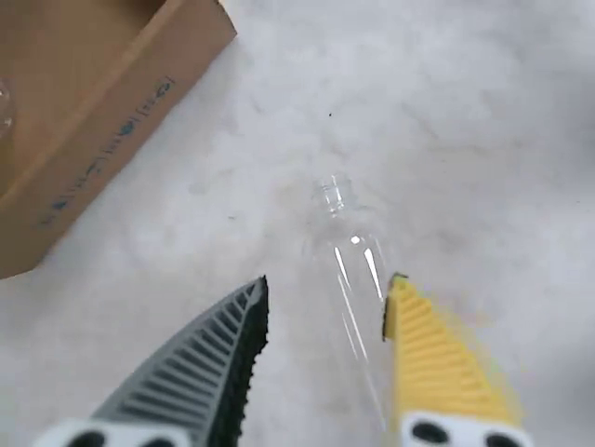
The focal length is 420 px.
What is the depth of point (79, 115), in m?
0.16
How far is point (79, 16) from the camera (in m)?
0.23
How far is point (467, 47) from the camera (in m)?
0.19
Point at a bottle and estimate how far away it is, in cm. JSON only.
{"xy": [346, 251], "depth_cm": 20.7}
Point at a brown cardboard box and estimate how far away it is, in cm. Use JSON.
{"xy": [96, 70], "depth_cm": 22.9}
